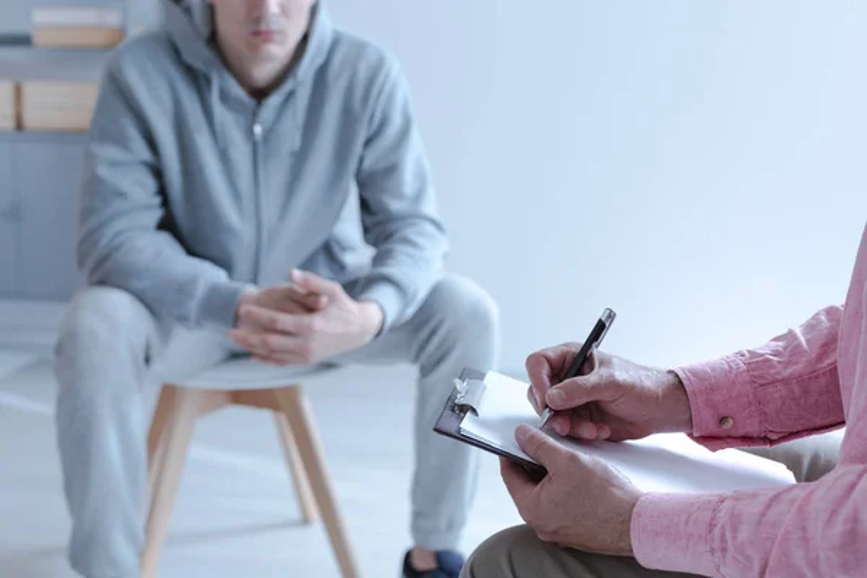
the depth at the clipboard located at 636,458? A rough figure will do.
118 cm
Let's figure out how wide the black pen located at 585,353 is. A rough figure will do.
1 cm
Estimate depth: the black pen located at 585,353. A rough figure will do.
123 cm
